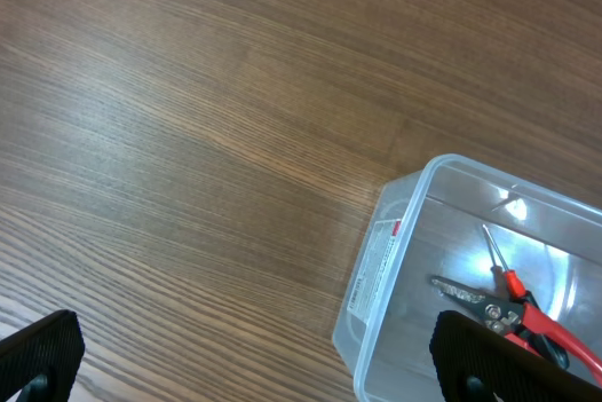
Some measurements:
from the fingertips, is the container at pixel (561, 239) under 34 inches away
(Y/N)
Y
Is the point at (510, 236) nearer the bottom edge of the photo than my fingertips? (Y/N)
N
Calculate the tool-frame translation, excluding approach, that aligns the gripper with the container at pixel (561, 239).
11.5 inches to the right and 4.8 inches down
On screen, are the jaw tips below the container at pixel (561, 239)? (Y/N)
Y
